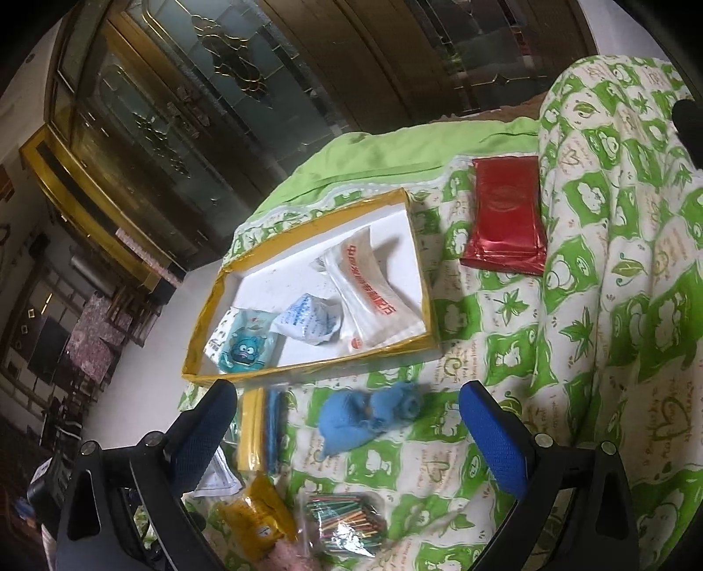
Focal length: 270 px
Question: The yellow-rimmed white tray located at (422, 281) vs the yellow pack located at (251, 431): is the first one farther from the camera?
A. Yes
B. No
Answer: B

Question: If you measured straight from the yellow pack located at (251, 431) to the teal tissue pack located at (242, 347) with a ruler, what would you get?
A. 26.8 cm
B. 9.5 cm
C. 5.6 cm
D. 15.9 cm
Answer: B

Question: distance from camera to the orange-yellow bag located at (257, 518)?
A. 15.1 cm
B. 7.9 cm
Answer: A

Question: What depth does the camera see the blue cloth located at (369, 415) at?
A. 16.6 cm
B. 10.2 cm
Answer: A

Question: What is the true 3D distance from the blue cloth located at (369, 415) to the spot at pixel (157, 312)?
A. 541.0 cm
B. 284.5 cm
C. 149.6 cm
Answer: B

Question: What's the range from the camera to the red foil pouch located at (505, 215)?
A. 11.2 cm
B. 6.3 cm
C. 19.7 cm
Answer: C

